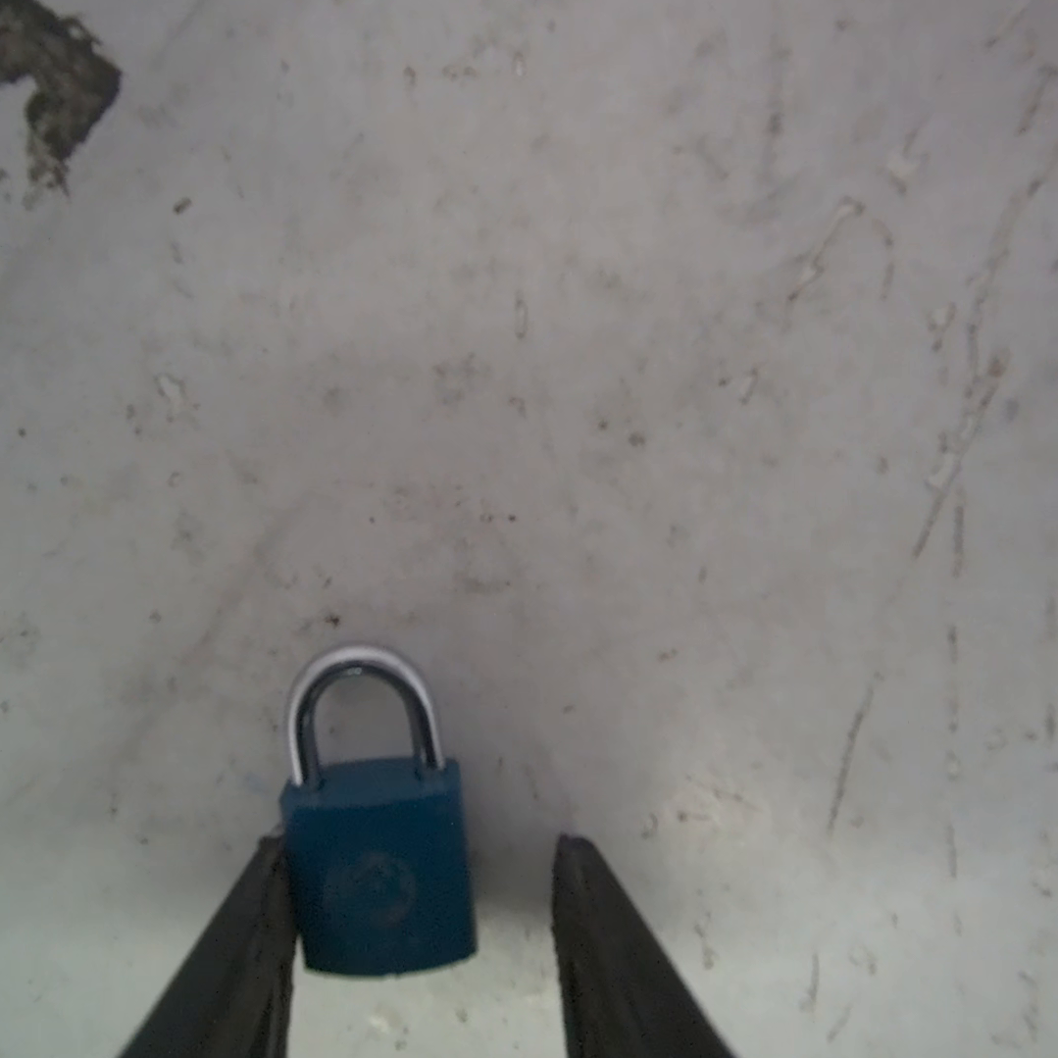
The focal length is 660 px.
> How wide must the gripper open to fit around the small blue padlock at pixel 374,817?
Approximately 0.9 in.
